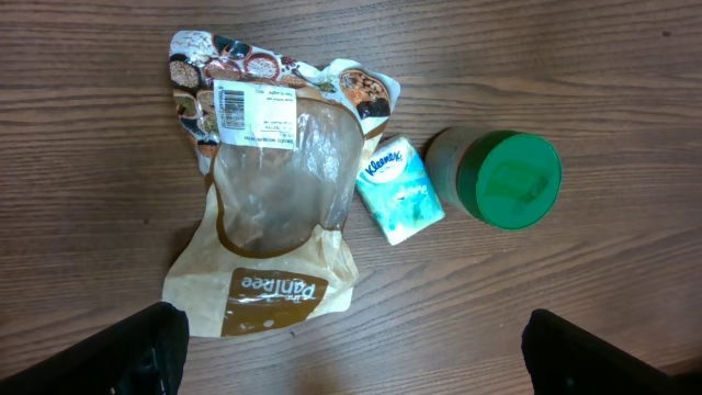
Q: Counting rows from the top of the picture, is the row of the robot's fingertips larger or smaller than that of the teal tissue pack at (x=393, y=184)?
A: Larger.
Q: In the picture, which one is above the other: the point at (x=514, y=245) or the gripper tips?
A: The point at (x=514, y=245).
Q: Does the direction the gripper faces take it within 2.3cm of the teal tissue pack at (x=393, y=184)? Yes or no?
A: No.
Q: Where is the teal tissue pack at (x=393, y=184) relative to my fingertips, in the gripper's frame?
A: Right: 3.1cm / down: 3.9cm / forward: 18.1cm.
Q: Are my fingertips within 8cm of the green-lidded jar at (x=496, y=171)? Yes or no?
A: No.
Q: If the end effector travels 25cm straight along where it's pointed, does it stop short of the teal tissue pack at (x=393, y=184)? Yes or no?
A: No.
